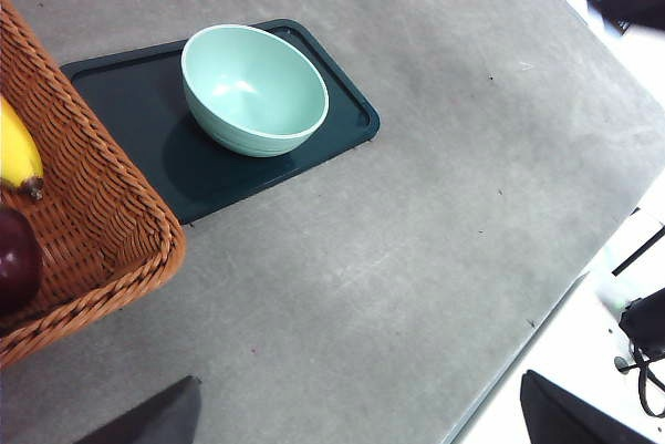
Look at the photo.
Query: What lateral offset separates the teal bowl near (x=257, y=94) from the gripper's fingertips? Roughly is fine.
Result: The sideways correction needed to align the end effector with the teal bowl is 4 inches to the left.
Query: I want to know the distance between the gripper fingertips and the yellow banana. Roughly is fine.
Result: From the fingertips, the distance to the yellow banana comes to 12 inches.
Query: Work out how much the end effector should move sideways and vertically to point at the dark tray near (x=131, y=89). Roughly is fine.
Result: Getting the TCP in line with the dark tray takes 8 inches to the left and 2 inches up.
Query: wrist view, fingers at the teal bowl, up or down?
Result: In image space, the end effector points at the teal bowl after moving up.
Query: How much further along its pointing direction must the tool tip go to reach the level of the dark tray? Roughly is fine.
Result: Along the gripper's pointing direction, the dark tray lies ahead of the fingertips by 14 inches.
Query: How much further along its pointing direction must the tool tip go to reach the level of the wicker basket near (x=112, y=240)? Roughly is fine.
Result: The forward distance from the fingertips along the approach axis to the wicker basket is 9 inches.
